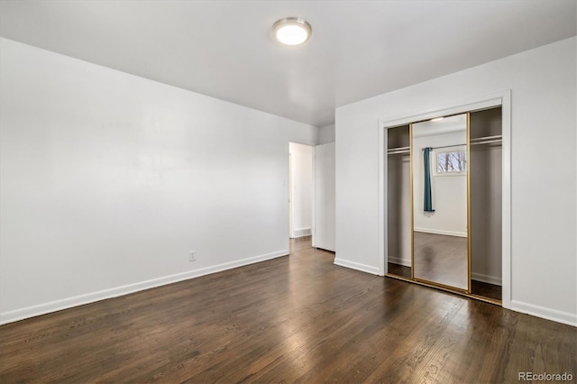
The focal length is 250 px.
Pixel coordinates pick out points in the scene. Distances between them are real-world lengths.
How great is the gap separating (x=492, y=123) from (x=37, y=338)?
5.24 m

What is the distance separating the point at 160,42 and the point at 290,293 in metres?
3.01

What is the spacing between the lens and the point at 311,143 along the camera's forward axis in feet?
17.9

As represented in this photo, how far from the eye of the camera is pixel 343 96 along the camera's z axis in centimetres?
377

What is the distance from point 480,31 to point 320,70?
4.93 ft

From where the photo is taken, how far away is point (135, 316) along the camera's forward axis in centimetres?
251

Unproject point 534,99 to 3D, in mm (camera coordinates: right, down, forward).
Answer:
(2431, -915, 2490)

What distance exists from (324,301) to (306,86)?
8.91 ft

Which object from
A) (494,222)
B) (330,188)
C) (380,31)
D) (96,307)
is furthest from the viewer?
(330,188)

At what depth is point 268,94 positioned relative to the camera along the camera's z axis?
3.66m

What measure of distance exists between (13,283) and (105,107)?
1983 millimetres

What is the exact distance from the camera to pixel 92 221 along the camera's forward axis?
280cm

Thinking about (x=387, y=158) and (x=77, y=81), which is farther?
(x=387, y=158)

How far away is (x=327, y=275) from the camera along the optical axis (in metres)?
3.71

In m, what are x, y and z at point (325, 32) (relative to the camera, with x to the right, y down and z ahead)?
(0.33, -1.40, 2.20)

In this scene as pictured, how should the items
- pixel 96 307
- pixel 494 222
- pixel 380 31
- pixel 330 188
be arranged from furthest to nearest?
pixel 330 188 → pixel 494 222 → pixel 96 307 → pixel 380 31

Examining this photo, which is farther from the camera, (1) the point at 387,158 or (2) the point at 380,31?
(1) the point at 387,158

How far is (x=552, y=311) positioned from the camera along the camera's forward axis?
94.0 inches

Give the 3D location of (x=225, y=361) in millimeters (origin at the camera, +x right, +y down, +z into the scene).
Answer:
(-462, 1246, 1854)

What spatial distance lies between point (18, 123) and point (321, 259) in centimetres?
431

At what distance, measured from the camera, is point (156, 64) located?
2822mm

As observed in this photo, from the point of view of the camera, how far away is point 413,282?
3.40m

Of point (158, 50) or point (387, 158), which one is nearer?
point (158, 50)
